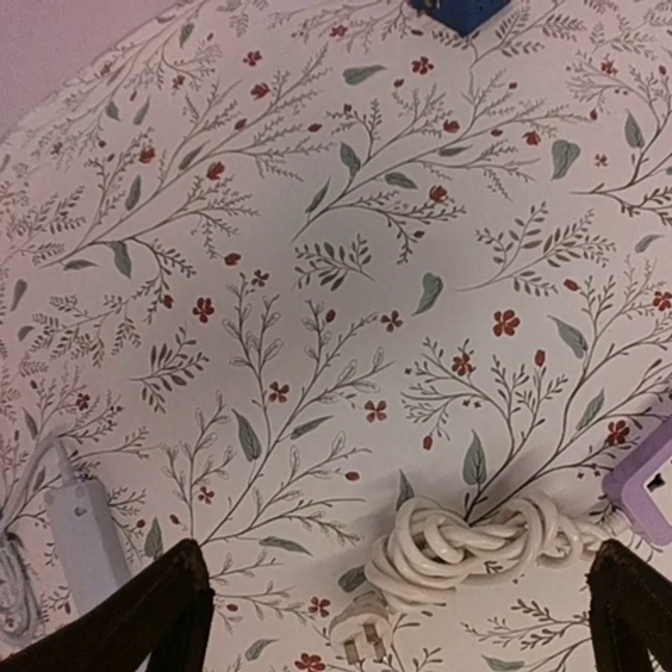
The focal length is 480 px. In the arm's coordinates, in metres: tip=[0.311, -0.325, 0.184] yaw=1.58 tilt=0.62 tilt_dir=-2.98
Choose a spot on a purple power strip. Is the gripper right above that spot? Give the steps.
Purple power strip: pixel (664, 483)
Spot straight below the gripper: (432, 474)
Error right in the picture ~ 0.130 m
Error up in the picture ~ -0.007 m
Picture right, in the arm's axes = (cos(yaw), sin(yaw)) = (cos(1.58), sin(1.58)) = (-0.009, 1.000)
Picture up, in the arm's axes = (-sin(yaw), cos(yaw)) = (-1.000, -0.009)
Move = error right * picture right + error up * picture up = 0.130 * (-0.009, 1.000) + (-0.007) * (-1.000, -0.009) = (0.006, 0.130) m
Target = tip + move = (0.311, -0.325) + (0.006, 0.130) = (0.317, -0.195) m
Length of the move = sqrt(0.006**2 + 0.130**2) = 0.130 m
Lined up (within 0.02 m)? 0.130 >= 0.02, so no
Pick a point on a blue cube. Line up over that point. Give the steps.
Blue cube: pixel (475, 17)
Spot straight below the gripper: (432, 474)
Error right in the picture ~ 0.039 m
Error up in the picture ~ 0.321 m
Picture right, in the arm's axes = (cos(yaw), sin(yaw)) = (cos(1.58), sin(1.58)) = (-0.009, 1.000)
Picture up, in the arm's axes = (-sin(yaw), cos(yaw)) = (-1.000, -0.009)
Move = error right * picture right + error up * picture up = 0.039 * (-0.009, 1.000) + 0.321 * (-1.000, -0.009) = (-0.321, 0.036) m
Target = tip + move = (0.311, -0.325) + (-0.321, 0.036) = (-0.010, -0.289) m
Length of the move = sqrt((-0.321)**2 + 0.036**2) = 0.323 m
Lined up to begin with (within 0.02 m)? 0.323 >= 0.02, so no
